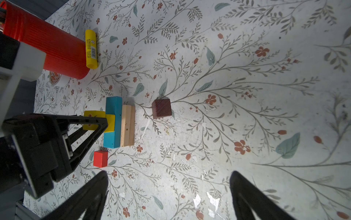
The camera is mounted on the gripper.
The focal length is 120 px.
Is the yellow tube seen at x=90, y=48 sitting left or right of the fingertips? left
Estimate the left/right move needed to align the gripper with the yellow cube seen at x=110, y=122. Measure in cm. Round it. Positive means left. 10
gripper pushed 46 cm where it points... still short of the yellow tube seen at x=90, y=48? nope
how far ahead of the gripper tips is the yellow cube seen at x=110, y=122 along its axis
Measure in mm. 121
